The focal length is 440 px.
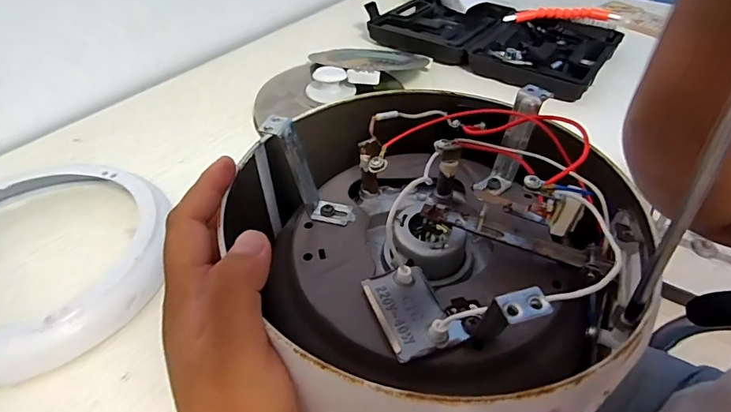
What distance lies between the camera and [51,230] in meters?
0.409

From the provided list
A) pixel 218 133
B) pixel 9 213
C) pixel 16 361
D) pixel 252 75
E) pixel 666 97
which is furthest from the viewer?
pixel 252 75

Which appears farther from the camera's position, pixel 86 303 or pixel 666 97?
pixel 86 303

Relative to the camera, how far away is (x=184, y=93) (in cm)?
58.2

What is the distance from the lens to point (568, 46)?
25.82 inches

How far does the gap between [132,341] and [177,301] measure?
16.2 centimetres

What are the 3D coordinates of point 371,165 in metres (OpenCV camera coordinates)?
(0.004, -0.023, 0.248)

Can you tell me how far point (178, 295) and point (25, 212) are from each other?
1.091 ft

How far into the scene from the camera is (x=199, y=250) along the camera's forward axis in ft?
0.656

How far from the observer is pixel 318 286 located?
0.222 metres

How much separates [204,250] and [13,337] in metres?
0.190

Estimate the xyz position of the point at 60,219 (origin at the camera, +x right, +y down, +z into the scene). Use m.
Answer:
(-0.276, 0.012, 0.419)

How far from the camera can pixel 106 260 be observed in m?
0.374

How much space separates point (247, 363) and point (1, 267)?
33.6 centimetres

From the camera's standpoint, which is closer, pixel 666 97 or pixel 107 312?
pixel 666 97

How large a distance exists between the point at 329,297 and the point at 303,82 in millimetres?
388

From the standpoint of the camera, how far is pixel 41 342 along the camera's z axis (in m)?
0.302

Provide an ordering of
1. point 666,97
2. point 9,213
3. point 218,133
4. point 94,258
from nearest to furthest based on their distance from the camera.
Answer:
point 666,97, point 94,258, point 9,213, point 218,133

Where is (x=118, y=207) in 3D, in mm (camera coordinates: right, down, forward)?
(-228, 0, 424)

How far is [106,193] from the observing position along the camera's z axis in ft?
1.441

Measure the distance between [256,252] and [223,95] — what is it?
468mm

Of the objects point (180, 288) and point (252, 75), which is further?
point (252, 75)

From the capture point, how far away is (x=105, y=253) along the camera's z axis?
0.381 meters
